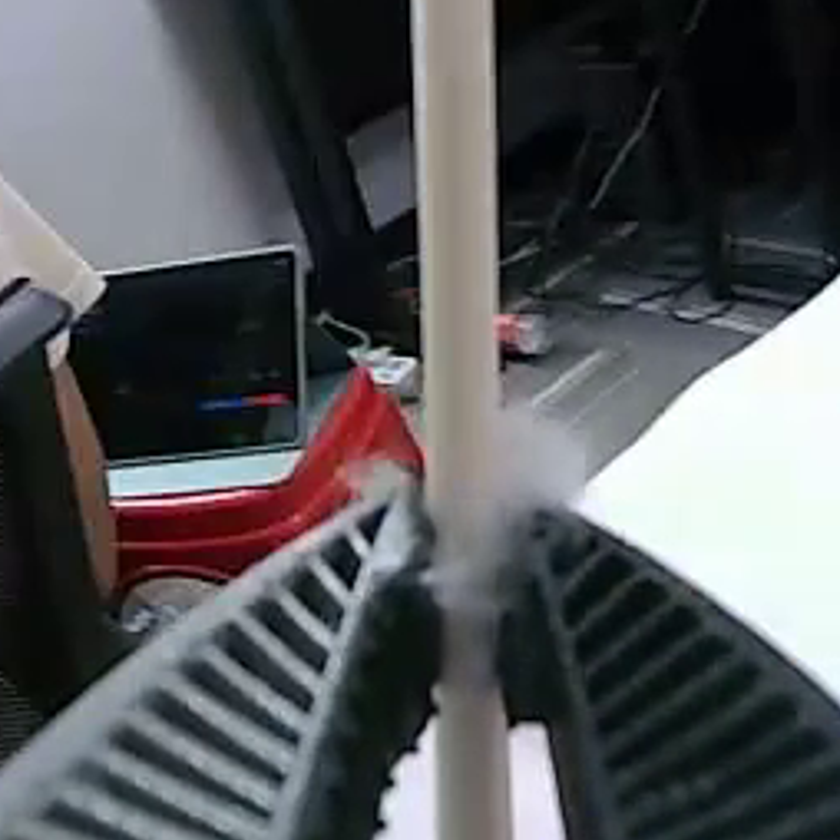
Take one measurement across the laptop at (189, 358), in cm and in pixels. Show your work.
Physical size ~ 22.3 cm
Opposite edges: (179, 265), (205, 492)
Apparent size = sqrt((205 - 179)**2 + (492 - 265)**2) = 228 px
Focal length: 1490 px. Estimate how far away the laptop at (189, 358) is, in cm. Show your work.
Depth = focal length * physical size / apparent size = 1490 * 22.3 / 228 = 145.7 cm
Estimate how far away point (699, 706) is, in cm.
10.0
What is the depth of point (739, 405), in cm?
70.1
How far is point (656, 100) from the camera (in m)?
2.48
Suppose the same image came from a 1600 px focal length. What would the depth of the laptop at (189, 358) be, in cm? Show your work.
Depth = focal length * physical size / apparent size = 1600 * 22.3 / 228 = 156.5 cm
